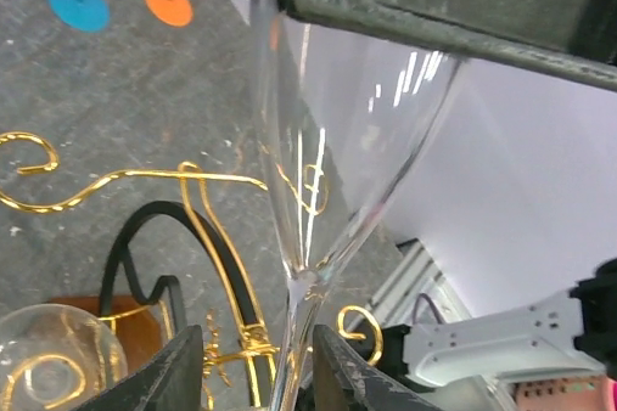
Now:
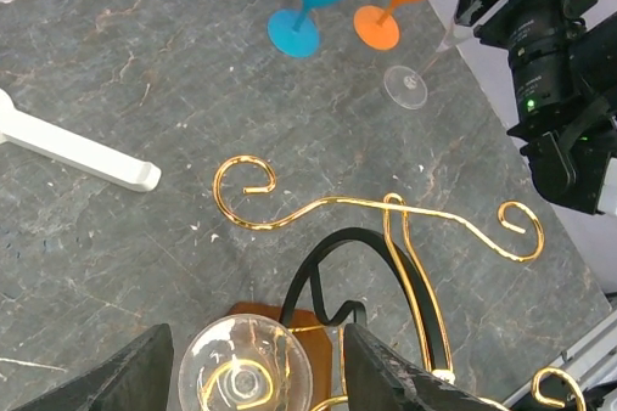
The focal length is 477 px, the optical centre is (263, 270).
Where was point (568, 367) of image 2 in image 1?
[374, 311]
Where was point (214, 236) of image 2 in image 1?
[15, 229]
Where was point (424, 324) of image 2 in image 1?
[233, 285]
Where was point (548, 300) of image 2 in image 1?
[353, 256]
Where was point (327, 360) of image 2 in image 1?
[158, 343]
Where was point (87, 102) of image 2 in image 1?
out of view
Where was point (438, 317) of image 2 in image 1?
[246, 277]
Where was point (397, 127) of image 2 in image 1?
[200, 103]
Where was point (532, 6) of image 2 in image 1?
moved
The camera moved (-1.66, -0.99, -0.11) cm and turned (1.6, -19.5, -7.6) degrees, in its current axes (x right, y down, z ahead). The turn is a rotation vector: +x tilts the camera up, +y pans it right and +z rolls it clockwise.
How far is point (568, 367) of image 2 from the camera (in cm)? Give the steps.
Same point in image 1: (374, 311)
Lens distortion: small
Without the rotation = (374, 311) rotated by (-1.6, 19.5, 7.6) degrees = (559, 360)
Disparity in x = 559 - 568 = -9 px, too small to triangulate
Depth ~ 64.9 cm
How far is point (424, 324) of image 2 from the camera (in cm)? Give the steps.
Same point in image 1: (233, 285)
Lens distortion: small
Without the rotation = (233, 285) rotated by (-1.6, 19.5, 7.6) degrees = (396, 306)
Disparity in x = 396 - 424 = -28 px
Pixels from centre = 396 - 263 = 133 px
Depth = (focal length * move right - pixels from centre * move ahead) / disparity = (477 * (-1.66) - 133 * (-0.11)) / (-28) = (-791.82 - (-14.63)) / (-28) = -777.19 / (-28) = 27.8 cm
